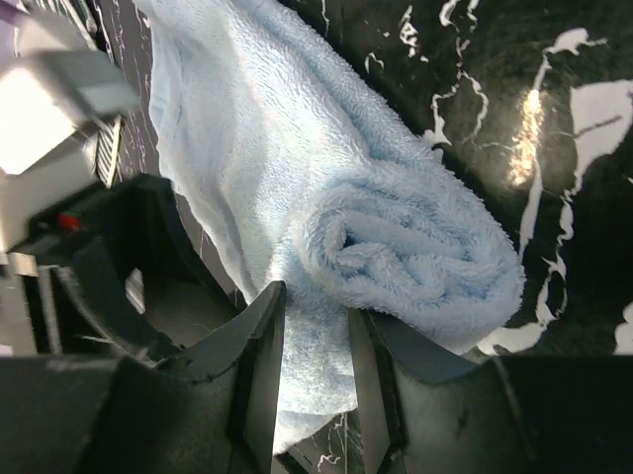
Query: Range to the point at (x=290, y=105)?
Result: ~0.135 m.
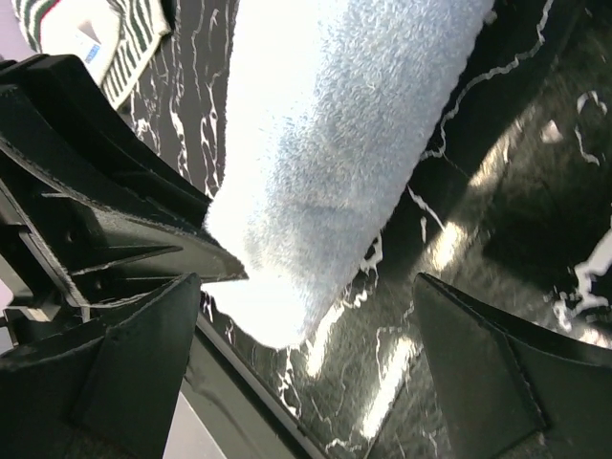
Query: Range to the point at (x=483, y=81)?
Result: ~0.144 m.
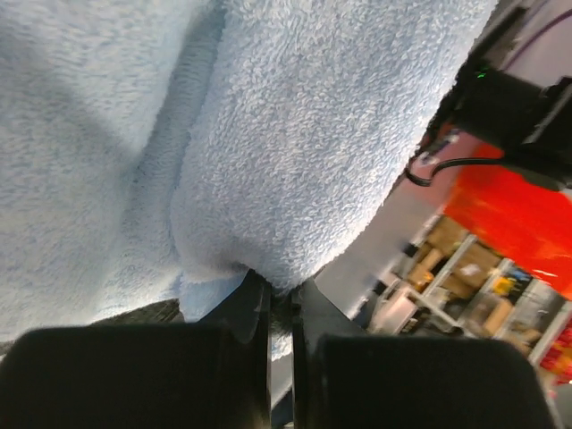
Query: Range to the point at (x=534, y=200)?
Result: ~0.515 m.
